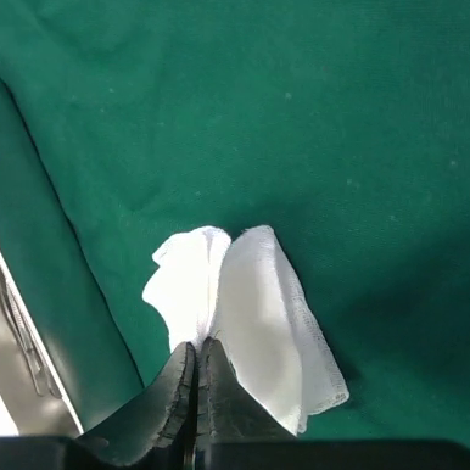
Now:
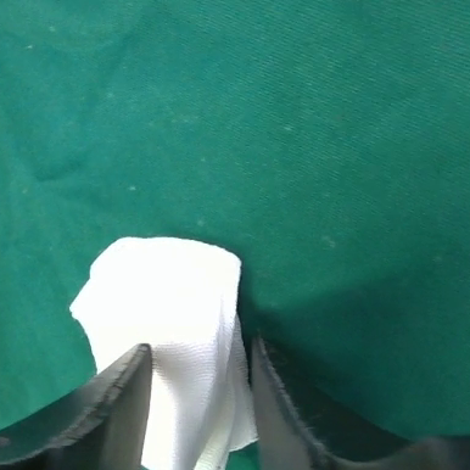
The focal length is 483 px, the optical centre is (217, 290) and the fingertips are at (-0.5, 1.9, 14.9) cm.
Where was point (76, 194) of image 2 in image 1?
[161, 213]
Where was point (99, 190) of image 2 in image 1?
[176, 203]
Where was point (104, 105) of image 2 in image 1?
[160, 133]
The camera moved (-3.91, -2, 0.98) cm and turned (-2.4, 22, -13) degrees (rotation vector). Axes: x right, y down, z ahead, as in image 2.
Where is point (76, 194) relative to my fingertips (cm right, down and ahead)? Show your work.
Match in image 1: (161, 213)
Lens distortion: small
Without the rotation = (161, 213) rotated by (2.4, -22, 13) degrees = (-21, 146)
Disparity in x = -21 - 76 = -97 px
Pixels from centre = -21 - 217 = -238 px
Depth = (focal length * move right - pixels from centre * move ahead) / disparity = (483 * (-3.91) - (-238) * 0.98) / (-97) = (-1888.53 - (-233.24)) / (-97) = -1655.29 / (-97) = 17.1 cm
Right of the camera = (x - centre x) * depth / focal length = (76 - 217) * 17.1 / 483 = -5.0 cm
Down from the camera = (y - centre y) * depth / focal length = (194 - 290) * 17.1 / 483 = -3.4 cm
From the fingertips = (right, down, depth) - fingertips = (-5.0, -3.4, 17.1) - (-0.5, 1.9, 14.9) = (-4.5, -5.3, 2.2) cm
Would closing now pinch that exact spot? no
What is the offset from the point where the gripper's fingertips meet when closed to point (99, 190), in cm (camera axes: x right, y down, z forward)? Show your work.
Match in image 1: (176, 203)
Lens distortion: small
Without the rotation = (176, 203) rotated by (2.4, -22, 13) degrees = (0, 141)
Disparity in x = 0 - 99 = -99 px
Pixels from centre = 0 - 217 = -217 px
Depth = (focal length * move right - pixels from centre * move ahead) / disparity = (483 * (-3.91) - (-217) * 0.98) / (-99) = (-1888.53 - (-212.66)) / (-99) = -1675.87 / (-99) = 16.9 cm
Right of the camera = (x - centre x) * depth / focal length = (99 - 217) * 16.9 / 483 = -4.1 cm
Down from the camera = (y - centre y) * depth / focal length = (190 - 290) * 16.9 / 483 = -3.5 cm
From the fingertips = (right, down, depth) - fingertips = (-4.1, -3.5, 16.9) - (-0.5, 1.9, 14.9) = (-3.6, -5.4, 2.0) cm
Would closing now pinch that exact spot? no
